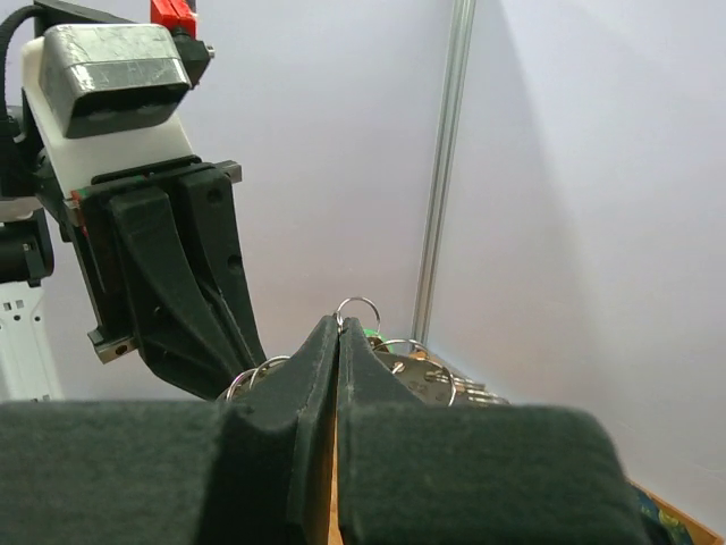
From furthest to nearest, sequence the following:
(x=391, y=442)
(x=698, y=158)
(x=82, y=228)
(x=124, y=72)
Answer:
(x=698, y=158) > (x=82, y=228) > (x=124, y=72) > (x=391, y=442)

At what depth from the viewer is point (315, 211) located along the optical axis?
2.966ft

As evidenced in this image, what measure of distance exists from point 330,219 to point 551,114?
462mm

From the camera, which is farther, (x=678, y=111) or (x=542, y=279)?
(x=542, y=279)

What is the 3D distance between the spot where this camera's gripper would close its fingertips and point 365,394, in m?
0.067

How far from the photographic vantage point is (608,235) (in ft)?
2.352

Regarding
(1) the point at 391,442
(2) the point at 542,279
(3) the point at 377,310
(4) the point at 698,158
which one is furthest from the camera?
(3) the point at 377,310

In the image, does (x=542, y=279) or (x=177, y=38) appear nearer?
(x=177, y=38)

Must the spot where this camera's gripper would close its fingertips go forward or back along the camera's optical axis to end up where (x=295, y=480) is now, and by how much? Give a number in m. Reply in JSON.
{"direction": "back", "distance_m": 0.095}

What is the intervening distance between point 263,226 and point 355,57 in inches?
14.62

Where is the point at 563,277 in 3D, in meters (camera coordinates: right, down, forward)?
(0.367, 0.014, 0.793)

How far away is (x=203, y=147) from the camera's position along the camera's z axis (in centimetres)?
75.4

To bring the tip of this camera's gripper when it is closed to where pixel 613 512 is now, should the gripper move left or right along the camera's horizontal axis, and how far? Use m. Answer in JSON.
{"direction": "right", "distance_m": 0.023}

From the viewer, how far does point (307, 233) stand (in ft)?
2.981

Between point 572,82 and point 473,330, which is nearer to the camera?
point 572,82

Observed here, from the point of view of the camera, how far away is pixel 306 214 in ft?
2.936

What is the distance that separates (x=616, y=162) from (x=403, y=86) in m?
0.443

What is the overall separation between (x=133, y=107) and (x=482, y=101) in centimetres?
87.1

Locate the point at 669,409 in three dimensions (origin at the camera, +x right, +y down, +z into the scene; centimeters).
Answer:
(46.8, 21.0, 65.8)

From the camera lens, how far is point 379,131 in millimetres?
924

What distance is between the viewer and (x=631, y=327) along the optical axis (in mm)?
698

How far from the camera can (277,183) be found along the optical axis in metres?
0.842

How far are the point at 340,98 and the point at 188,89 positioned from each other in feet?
2.417

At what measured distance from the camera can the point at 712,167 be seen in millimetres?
589

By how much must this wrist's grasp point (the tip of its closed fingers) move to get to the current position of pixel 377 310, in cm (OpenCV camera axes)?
(4.8, 7.6, 88.5)

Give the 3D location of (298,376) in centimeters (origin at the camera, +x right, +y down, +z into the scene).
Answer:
(-1.3, 2.2, 9.3)

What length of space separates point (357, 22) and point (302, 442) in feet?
3.010
